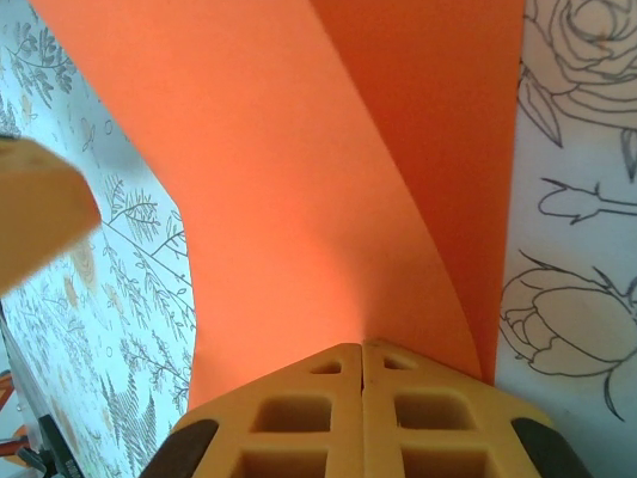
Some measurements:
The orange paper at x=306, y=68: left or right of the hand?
Left, I think.
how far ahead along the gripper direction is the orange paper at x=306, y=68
1.5 centimetres more.
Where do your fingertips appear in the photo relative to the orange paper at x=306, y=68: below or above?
In the photo, the fingertips are below the orange paper at x=306, y=68.
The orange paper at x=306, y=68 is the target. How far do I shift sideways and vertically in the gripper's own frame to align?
Shift 1.0 centimetres left and 5.5 centimetres up.
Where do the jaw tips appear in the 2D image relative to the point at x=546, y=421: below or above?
In the 2D image, the jaw tips are above the point at x=546, y=421.
